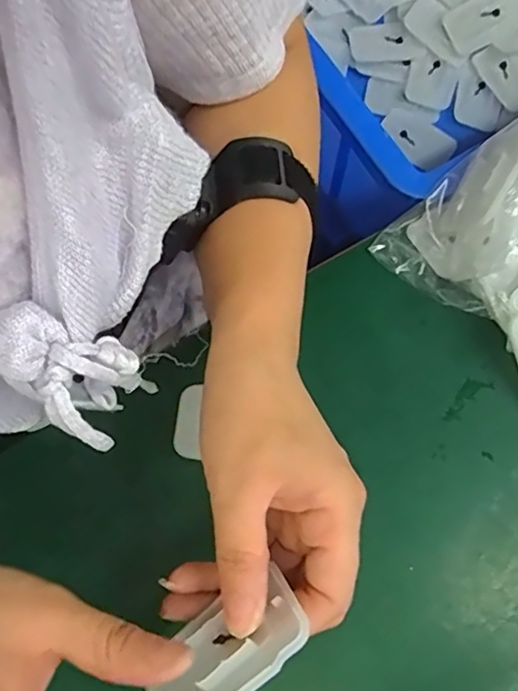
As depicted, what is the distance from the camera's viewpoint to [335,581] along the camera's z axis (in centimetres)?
21.2

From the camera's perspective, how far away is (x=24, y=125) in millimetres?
176

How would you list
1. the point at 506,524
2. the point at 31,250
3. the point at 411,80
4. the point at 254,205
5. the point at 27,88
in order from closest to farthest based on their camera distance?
the point at 27,88 → the point at 31,250 → the point at 254,205 → the point at 506,524 → the point at 411,80

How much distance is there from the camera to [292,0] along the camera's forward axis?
289 millimetres

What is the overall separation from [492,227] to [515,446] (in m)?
0.122

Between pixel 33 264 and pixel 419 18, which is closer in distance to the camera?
pixel 33 264

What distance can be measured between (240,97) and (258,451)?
7.19 inches

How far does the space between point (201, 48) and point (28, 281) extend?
13.7 centimetres

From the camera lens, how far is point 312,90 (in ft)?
1.039

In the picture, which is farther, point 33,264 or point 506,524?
point 506,524

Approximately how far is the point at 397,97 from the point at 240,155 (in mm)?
330

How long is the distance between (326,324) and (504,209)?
0.114 metres

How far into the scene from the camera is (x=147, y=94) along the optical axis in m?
0.202

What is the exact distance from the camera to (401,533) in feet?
1.012

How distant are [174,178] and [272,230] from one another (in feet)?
0.214

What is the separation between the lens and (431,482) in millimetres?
316

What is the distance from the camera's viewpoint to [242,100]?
301mm

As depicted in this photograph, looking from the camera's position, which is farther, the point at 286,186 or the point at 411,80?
the point at 411,80

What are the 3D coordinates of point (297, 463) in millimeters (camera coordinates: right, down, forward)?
(14, 44, 214)

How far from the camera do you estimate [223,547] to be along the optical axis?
0.214 meters

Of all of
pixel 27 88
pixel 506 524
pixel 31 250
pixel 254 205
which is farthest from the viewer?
pixel 506 524

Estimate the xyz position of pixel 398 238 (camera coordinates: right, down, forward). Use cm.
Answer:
(8.6, -6.5, 36.3)

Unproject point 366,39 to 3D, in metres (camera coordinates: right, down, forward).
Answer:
(0.099, -0.283, 0.553)
